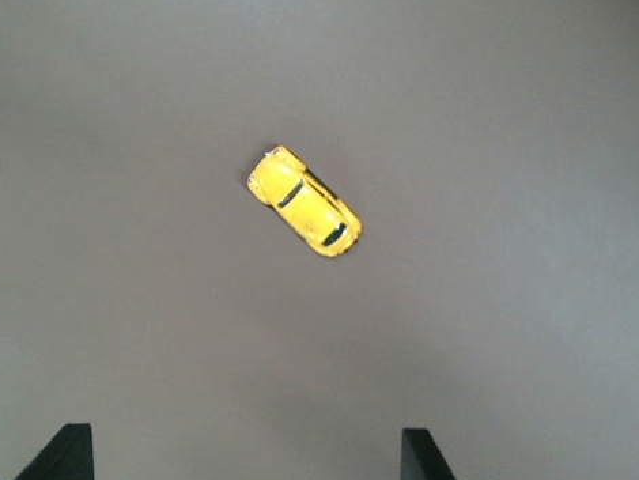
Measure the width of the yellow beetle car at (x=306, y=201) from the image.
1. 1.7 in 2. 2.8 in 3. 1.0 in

1

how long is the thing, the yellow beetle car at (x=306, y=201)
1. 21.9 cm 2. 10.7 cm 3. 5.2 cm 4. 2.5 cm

2

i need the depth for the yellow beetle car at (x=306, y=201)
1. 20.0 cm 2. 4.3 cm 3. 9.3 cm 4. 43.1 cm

4

